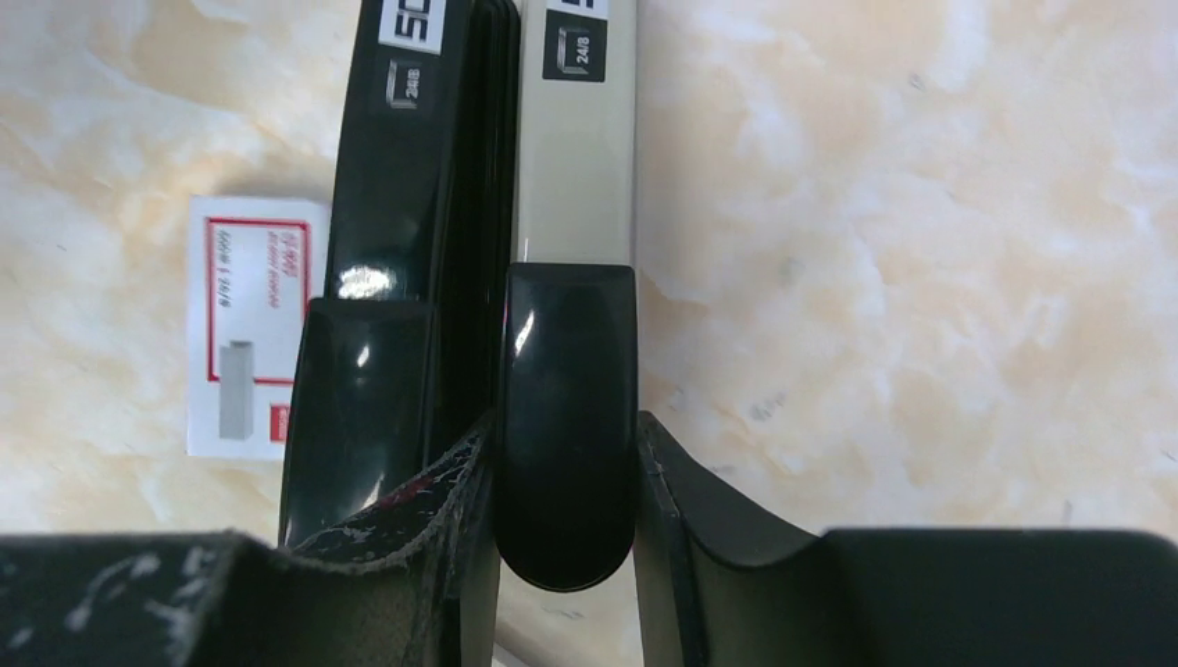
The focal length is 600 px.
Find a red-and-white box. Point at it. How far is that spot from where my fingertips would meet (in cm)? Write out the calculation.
Where the fingertips would meet: at (573, 420), depth ≈ 14.9 cm
Red-and-white box: at (256, 236), depth ≈ 15.3 cm
Forward = object depth - fingertip depth = 15.3 - 14.9 = 0.4 cm
Right of the fingertips ≈ -8.1 cm
Down from the fingertips ≈ -4.6 cm
Distance = √(forward² + right² + down²) = √(0.4² + (-8.1)² + (-4.6)²) = 9.3 cm
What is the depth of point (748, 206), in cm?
16.5
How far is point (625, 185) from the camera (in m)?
0.123
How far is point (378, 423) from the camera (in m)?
0.109
